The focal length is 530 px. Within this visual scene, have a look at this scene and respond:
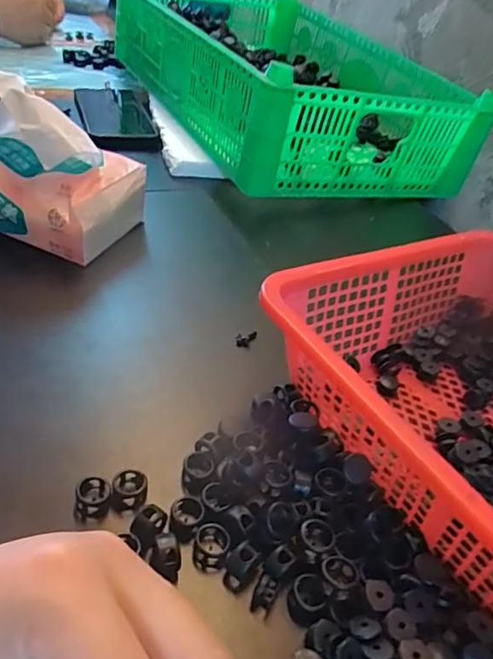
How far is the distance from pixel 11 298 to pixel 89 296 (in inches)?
2.16

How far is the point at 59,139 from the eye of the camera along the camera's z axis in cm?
38.0

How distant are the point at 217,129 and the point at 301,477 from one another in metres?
0.42

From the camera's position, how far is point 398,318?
0.38m

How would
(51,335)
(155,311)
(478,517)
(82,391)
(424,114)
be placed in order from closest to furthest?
(478,517) < (82,391) < (51,335) < (155,311) < (424,114)

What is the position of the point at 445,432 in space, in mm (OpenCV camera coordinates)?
(119, 62, 315)

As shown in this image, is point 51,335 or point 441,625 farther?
point 51,335

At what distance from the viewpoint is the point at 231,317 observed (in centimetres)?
38.4

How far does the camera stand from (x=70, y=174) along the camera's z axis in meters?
0.41

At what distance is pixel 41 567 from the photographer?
132 millimetres

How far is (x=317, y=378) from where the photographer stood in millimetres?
300

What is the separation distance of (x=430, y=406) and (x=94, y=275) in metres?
0.26

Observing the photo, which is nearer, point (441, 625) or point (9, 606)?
point (9, 606)

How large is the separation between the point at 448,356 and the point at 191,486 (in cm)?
21.4

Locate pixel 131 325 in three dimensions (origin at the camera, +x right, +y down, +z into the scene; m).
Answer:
(-0.080, -0.002, 0.365)

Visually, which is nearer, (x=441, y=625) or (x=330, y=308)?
(x=441, y=625)

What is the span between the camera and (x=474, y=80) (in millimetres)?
665

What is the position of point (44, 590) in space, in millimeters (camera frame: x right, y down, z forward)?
(-52, 66, 128)

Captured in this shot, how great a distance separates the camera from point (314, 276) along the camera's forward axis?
12.50 inches

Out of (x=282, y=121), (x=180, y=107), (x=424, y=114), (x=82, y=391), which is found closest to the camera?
(x=82, y=391)

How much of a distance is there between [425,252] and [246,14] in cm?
67.7

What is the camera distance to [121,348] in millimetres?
345

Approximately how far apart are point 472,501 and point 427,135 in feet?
1.53
